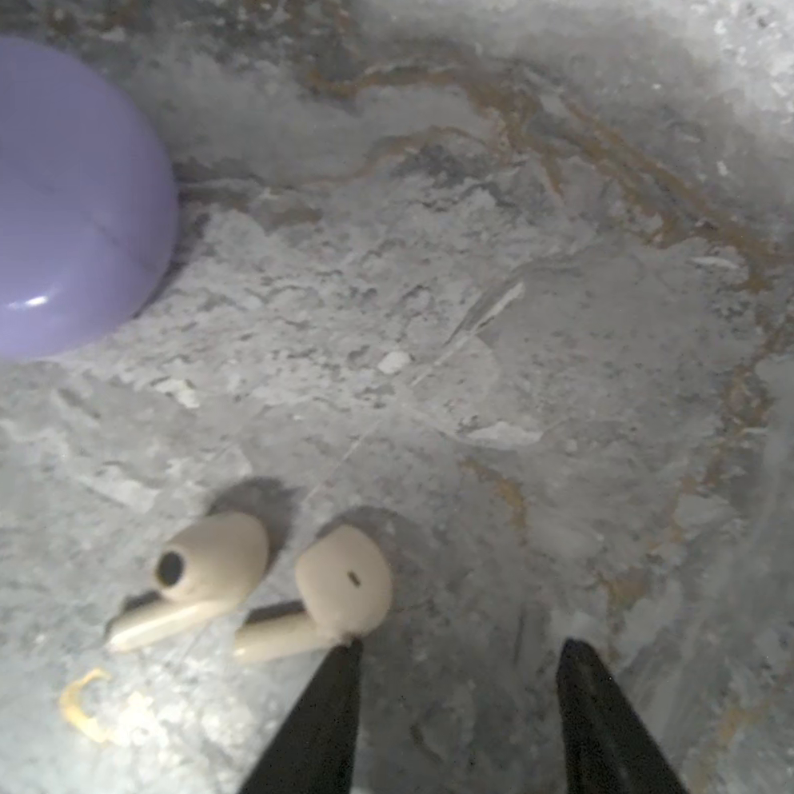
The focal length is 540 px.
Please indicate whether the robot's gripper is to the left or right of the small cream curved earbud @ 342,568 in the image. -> right
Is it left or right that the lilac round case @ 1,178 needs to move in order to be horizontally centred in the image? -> right
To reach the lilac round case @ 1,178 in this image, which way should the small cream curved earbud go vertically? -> up
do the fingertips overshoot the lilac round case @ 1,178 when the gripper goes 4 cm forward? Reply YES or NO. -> YES
